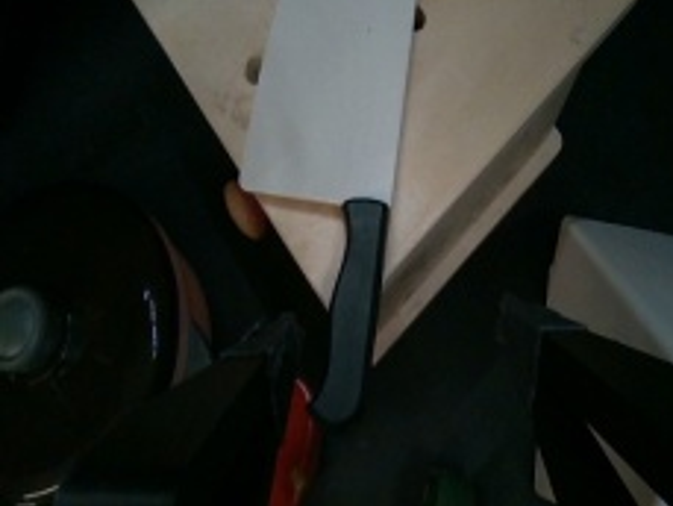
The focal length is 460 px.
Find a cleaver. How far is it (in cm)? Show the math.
Position in the image: (348, 122)
Endpoints: (247, 143), (395, 162)
Apparent span = sqrt((395 - 247)^2 + (162 - 143)^2) = 149 px
Real span: about 5.0 cm
Depth = focal length * real span / apparent span = 460 * 5.0 / 149 = 15.4 cm
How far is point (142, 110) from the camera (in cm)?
29.8
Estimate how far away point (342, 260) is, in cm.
14.0
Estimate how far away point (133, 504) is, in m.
0.070
